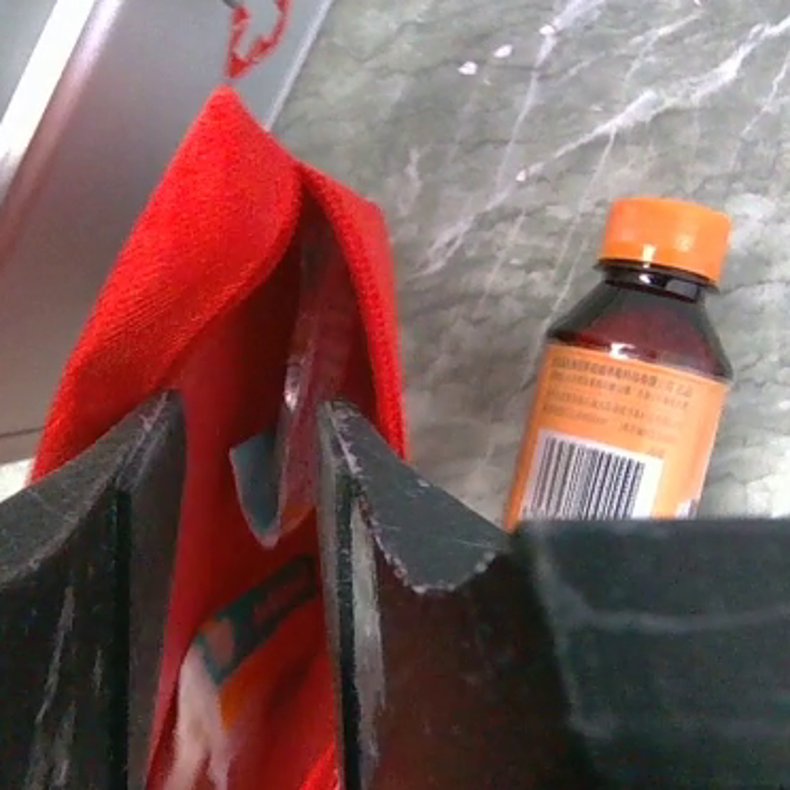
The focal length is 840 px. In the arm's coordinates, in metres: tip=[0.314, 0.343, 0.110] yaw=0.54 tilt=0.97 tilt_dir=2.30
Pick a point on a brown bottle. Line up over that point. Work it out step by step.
Brown bottle: at (636, 374)
Going straight down, the gripper lands at: (277, 402)
Offset right in the image ~ 0.070 m
Offset up in the image ~ 0.004 m
Image right, in the arm's axes = (cos(yaw), sin(yaw)) = (cos(0.54), sin(0.54)) = (0.858, 0.514)
Image up, in the arm's axes = (-sin(yaw), cos(yaw)) = (-0.514, 0.858)
Move = offset right * image right + offset up * image up = 0.070 * (0.858, 0.514) + 0.004 * (-0.514, 0.858) = (0.058, 0.039) m
New position = tip + move = (0.314, 0.343) + (0.058, 0.039) = (0.372, 0.382) m
Length of the move = sqrt(0.058**2 + 0.039**2) = 0.070 m
Lined up before the move (within 0.02 m)? 0.070 >= 0.02, so no
